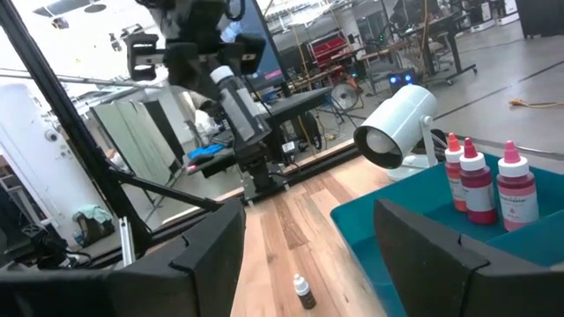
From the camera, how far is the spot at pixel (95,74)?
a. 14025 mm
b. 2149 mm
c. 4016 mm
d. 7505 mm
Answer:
c
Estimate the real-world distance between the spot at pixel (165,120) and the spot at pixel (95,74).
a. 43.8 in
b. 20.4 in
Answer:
a
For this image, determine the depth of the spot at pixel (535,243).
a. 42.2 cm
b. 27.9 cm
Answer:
b
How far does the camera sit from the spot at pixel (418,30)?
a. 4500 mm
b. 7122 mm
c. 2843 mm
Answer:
a
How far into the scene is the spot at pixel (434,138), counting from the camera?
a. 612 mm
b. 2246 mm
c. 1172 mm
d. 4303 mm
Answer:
a
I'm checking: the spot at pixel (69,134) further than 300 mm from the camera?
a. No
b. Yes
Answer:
b
